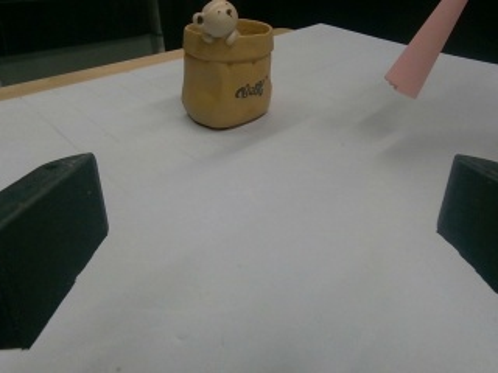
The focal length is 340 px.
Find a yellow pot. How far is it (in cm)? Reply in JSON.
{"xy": [227, 73], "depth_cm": 27.5}
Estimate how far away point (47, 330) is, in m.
0.149
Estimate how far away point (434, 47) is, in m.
0.254
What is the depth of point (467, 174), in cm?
7.8
